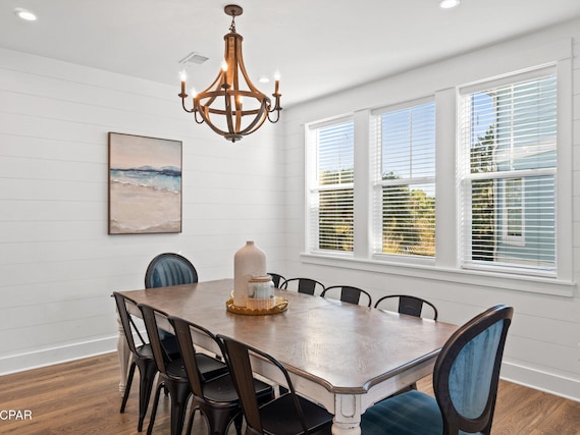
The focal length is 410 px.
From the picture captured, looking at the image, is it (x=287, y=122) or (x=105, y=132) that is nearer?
(x=105, y=132)

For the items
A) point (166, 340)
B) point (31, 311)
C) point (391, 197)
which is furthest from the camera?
point (391, 197)

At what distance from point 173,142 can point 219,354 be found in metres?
2.94

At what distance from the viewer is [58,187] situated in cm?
381

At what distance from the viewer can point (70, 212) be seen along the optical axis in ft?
12.7

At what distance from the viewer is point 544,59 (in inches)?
126

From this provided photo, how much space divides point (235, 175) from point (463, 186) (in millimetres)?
2617

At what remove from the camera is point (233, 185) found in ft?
16.6

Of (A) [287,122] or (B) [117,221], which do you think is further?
(A) [287,122]

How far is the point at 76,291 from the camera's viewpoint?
12.8 ft

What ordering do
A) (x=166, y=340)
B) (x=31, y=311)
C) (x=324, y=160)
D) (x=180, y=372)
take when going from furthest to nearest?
(x=324, y=160), (x=31, y=311), (x=166, y=340), (x=180, y=372)

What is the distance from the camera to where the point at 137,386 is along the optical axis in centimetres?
325

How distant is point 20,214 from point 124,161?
105cm

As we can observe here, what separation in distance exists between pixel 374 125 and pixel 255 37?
5.90 ft

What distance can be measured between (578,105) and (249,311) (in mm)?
2784

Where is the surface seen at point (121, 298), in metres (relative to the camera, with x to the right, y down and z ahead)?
(-1.07, 0.52, 2.61)

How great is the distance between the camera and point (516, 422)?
273 cm

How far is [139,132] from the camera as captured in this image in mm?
4295

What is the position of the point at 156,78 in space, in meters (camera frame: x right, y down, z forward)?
(-1.40, -1.46, 4.30)

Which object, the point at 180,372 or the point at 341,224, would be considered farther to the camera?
the point at 341,224

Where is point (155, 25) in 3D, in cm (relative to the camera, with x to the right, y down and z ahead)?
(-102, -145, 310)

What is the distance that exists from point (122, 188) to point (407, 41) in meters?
2.99

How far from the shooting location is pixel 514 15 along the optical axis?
297cm
